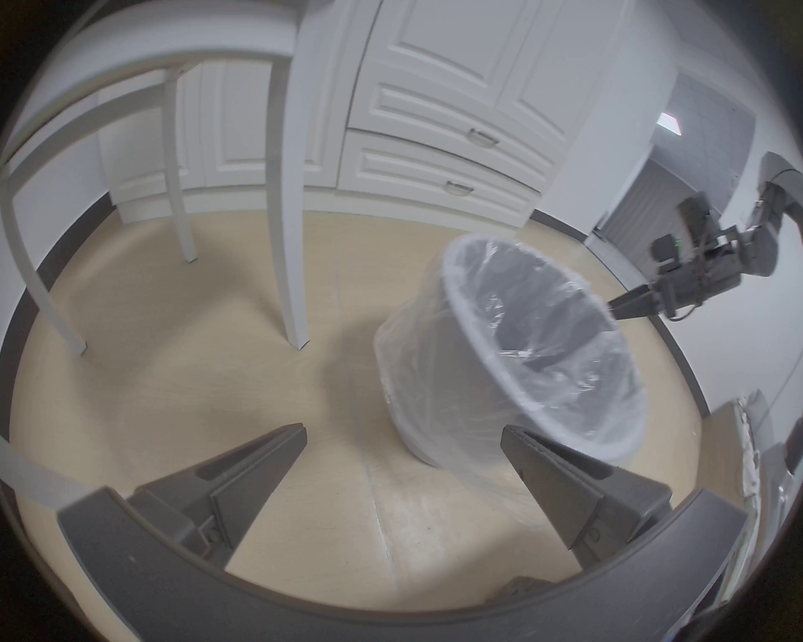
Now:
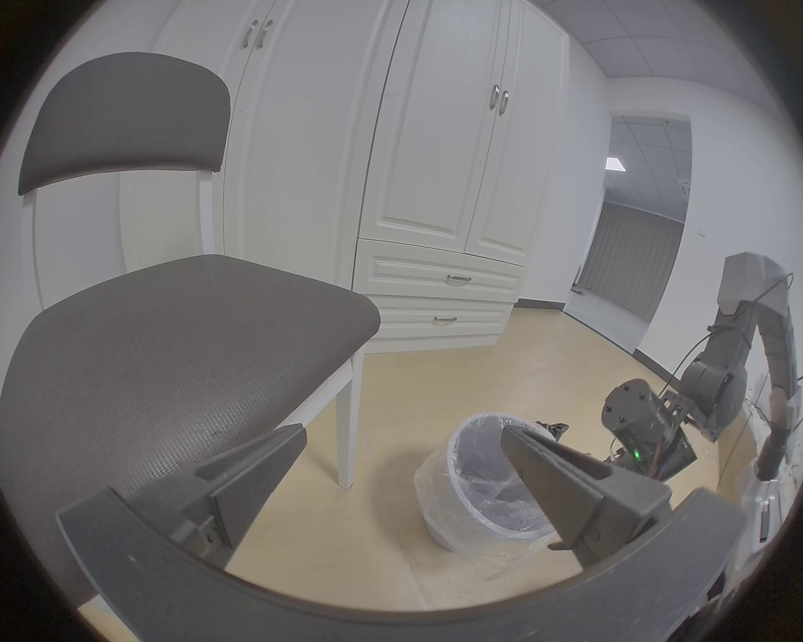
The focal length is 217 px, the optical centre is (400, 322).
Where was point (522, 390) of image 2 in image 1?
hidden
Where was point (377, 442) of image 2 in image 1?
[351, 299]
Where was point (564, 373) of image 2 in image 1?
hidden
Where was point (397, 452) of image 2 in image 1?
[376, 313]
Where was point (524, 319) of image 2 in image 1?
[543, 233]
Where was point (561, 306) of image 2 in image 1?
[583, 238]
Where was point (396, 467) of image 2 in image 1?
[371, 331]
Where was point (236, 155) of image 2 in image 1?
out of view
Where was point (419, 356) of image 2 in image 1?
[422, 227]
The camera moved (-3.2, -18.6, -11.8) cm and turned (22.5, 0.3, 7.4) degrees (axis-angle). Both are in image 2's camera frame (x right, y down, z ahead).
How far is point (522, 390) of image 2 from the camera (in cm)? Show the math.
Match in image 1: hidden, so can't triangulate
Depth: about 81.9 cm
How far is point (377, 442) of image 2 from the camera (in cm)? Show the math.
Match in image 1: (351, 299)
Lens distortion: too large to triangulate
Depth: about 52.9 cm
